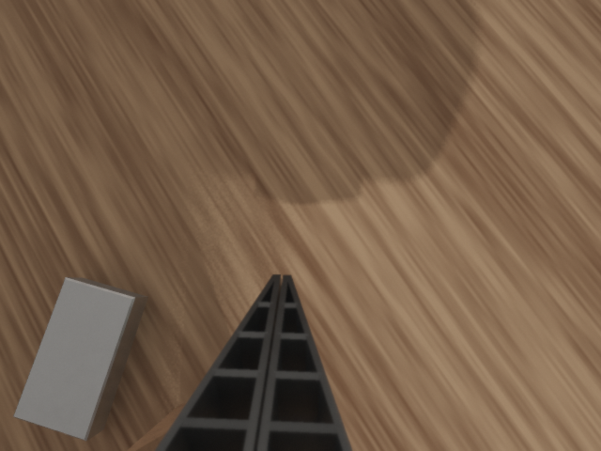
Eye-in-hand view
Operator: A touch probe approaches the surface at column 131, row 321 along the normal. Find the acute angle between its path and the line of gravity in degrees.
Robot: ~89°.
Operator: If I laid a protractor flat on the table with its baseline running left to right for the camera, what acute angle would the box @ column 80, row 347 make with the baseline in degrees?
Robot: ~75°.
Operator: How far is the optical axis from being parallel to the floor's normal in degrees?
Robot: ~10°.
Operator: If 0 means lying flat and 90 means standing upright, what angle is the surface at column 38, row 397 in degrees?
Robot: ~0°.
